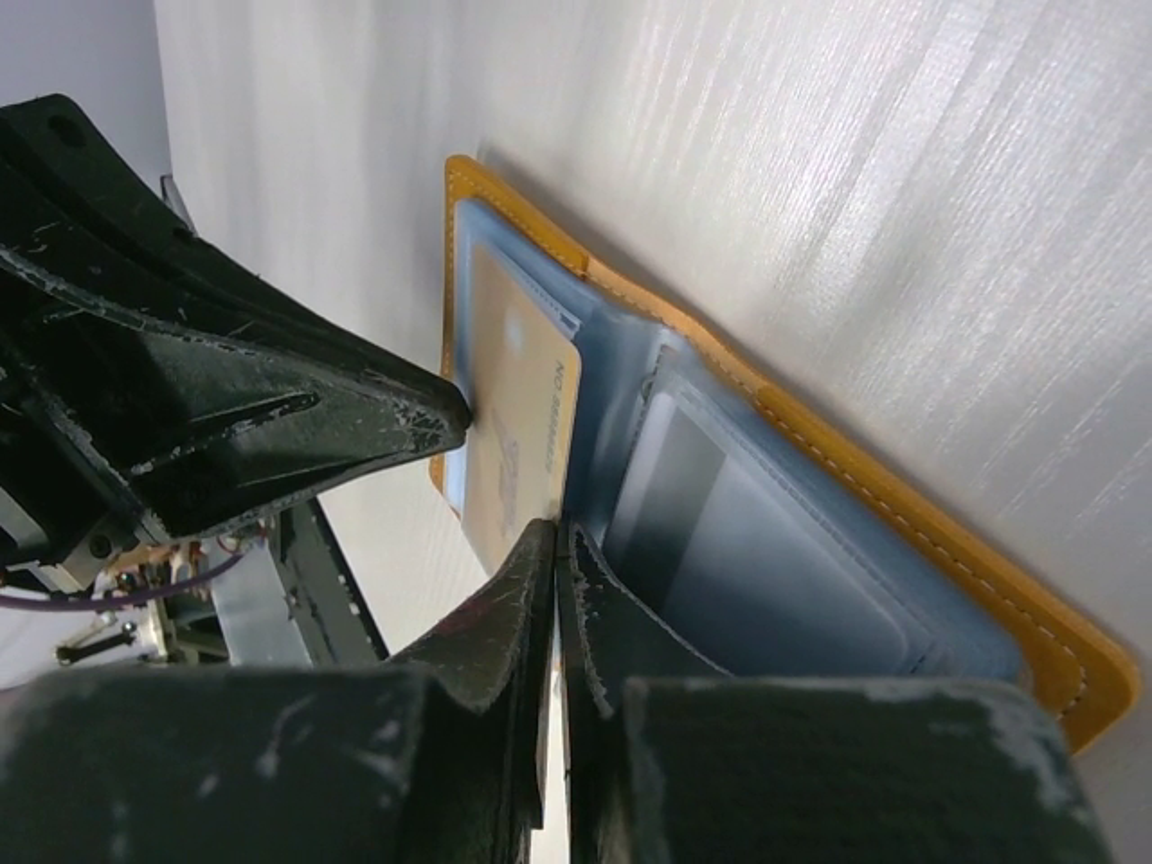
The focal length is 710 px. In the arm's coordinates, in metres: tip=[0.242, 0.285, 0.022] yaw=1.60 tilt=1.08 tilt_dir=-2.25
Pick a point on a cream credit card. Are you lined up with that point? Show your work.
Cream credit card: pixel (526, 368)
Going straight down, the gripper lands at: (600, 522)
Error right in the picture ≈ -0.004 m
Error up in the picture ≈ 0.035 m
Picture right, in the arm's axes = (cos(yaw), sin(yaw)) = (cos(1.60), sin(1.60)) = (-0.029, 1.000)
Picture up, in the arm's axes = (-sin(yaw), cos(yaw)) = (-1.000, -0.029)
Move = error right × picture right + error up × picture up = -0.004 × (-0.029, 1.000) + 0.035 × (-1.000, -0.029) = (-0.035, -0.005) m
Goal = tip + move = (0.242, 0.285) + (-0.035, -0.005) = (0.207, 0.280) m
Distance to move = √((-0.035)² + (-0.005)²) = 0.035 m
Lined up (within 0.02 m)? 0.035 ≥ 0.02, so no
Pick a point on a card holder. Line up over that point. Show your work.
Card holder: pixel (861, 580)
Going straight down, the gripper lands at: (600, 522)
Error right in the picture ≈ 0.072 m
Error up in the picture ≈ 0.019 m (as if seen from straight overhead; perspective puts the point's pixel below the landing spot)
Picture right, in the arm's axes = (cos(yaw), sin(yaw)) = (cos(1.60), sin(1.60)) = (-0.029, 1.000)
Picture up, in the arm's axes = (-sin(yaw), cos(yaw)) = (-1.000, -0.029)
Move = error right × picture right + error up × picture up = 0.072 × (-0.029, 1.000) + 0.019 × (-1.000, -0.029) = (-0.021, 0.071) m
Goal = tip + move = (0.242, 0.285) + (-0.021, 0.071) = (0.221, 0.356) m
Distance to move = √((-0.021)² + 0.071²) = 0.074 m
Lined up before the move (within 0.02 m)? 0.074 ≥ 0.02, so no
